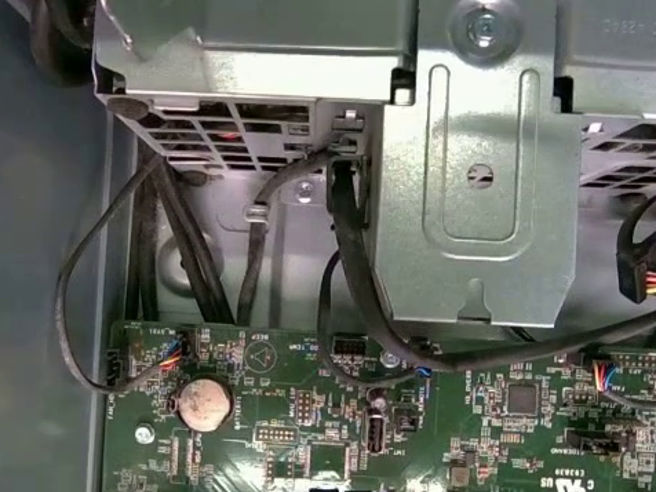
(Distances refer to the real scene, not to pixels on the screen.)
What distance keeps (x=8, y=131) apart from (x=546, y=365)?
0.200m

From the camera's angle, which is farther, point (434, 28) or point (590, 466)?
point (590, 466)

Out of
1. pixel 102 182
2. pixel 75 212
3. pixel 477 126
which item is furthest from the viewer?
pixel 102 182

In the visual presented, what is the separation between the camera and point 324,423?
209 millimetres

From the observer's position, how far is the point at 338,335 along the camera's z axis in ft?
0.693

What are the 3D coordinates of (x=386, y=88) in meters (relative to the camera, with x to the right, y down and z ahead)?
(0.014, -0.039, 0.138)

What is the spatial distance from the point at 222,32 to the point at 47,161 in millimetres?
71

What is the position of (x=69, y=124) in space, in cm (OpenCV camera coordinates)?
(-8.5, -4.0, 17.7)

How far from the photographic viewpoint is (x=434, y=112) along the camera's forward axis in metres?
0.136

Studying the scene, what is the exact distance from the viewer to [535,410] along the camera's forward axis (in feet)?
0.691

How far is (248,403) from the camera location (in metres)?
0.208

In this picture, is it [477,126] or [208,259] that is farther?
[208,259]

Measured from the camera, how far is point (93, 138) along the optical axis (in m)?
0.195

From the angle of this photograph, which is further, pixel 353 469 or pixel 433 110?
pixel 353 469

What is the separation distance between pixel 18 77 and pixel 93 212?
6.0 centimetres

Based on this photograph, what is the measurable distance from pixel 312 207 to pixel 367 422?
0.294 feet

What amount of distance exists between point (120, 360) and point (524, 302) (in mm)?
148

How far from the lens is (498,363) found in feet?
0.671

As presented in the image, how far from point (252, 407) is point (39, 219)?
103 mm

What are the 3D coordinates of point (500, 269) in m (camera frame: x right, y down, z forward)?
(0.041, 0.006, 0.133)

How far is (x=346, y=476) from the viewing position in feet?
0.679

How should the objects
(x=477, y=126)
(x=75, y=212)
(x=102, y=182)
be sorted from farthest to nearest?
(x=102, y=182)
(x=75, y=212)
(x=477, y=126)

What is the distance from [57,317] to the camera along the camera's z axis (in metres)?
0.168
